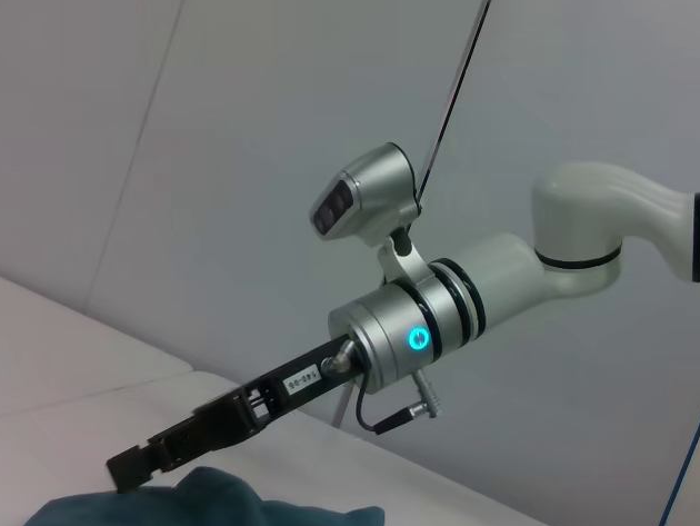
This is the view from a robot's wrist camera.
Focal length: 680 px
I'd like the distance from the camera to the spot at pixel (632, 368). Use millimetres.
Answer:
about 713 mm
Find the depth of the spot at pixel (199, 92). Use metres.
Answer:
about 0.864 m
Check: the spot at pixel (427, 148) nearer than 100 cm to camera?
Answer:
yes
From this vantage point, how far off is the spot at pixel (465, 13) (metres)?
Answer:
about 0.760 m
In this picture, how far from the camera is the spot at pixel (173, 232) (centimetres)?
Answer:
about 87.5 cm
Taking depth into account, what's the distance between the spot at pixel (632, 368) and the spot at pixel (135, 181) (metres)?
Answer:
about 0.642 m
